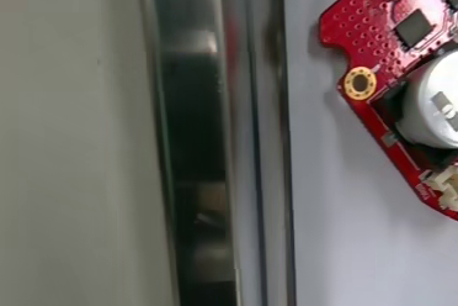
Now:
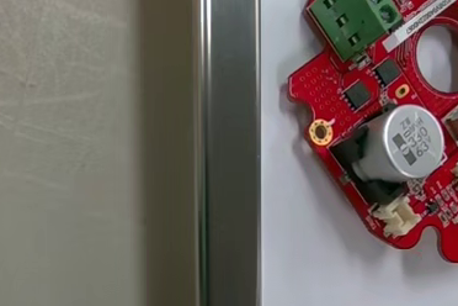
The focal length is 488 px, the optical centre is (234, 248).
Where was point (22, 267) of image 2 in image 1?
out of view
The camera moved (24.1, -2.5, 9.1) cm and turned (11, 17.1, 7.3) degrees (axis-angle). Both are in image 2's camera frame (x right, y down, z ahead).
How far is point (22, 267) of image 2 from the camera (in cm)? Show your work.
Match in image 1: out of view, so can't triangulate
Depth ≈ 10.2 cm
